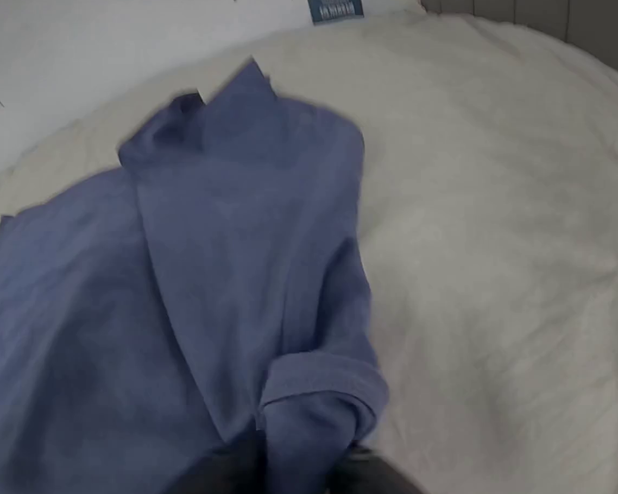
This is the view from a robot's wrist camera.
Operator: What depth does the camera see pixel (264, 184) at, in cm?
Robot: ~22.2 cm
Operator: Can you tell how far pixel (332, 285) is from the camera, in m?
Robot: ~0.159 m
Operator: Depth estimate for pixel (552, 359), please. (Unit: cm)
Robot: ~12.0 cm
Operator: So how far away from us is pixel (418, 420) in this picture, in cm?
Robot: ~11.8 cm
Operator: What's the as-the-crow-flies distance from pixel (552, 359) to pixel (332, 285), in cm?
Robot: ~12.6 cm
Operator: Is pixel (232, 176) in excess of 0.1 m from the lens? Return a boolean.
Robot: true
